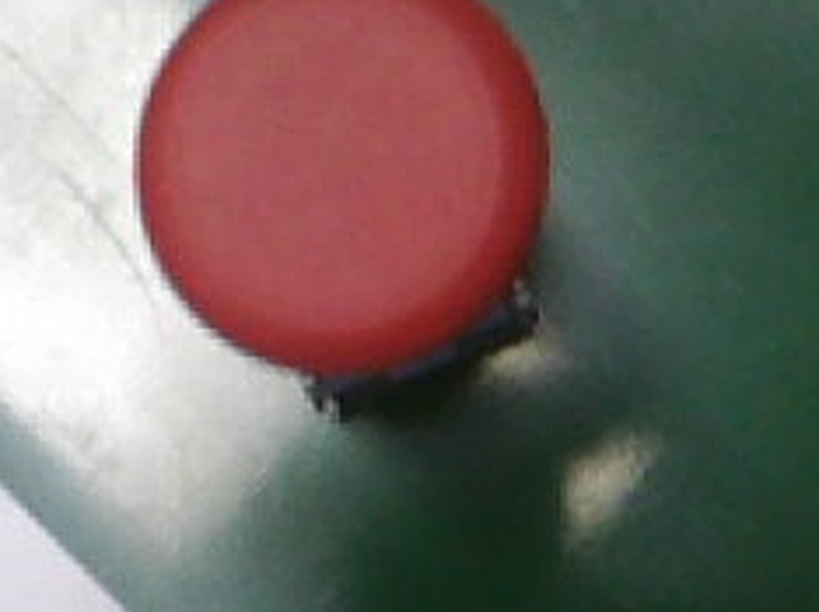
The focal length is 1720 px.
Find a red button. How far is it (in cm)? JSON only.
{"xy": [341, 169], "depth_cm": 13.7}
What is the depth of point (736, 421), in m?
0.223
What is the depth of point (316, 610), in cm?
23.2
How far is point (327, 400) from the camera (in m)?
0.222
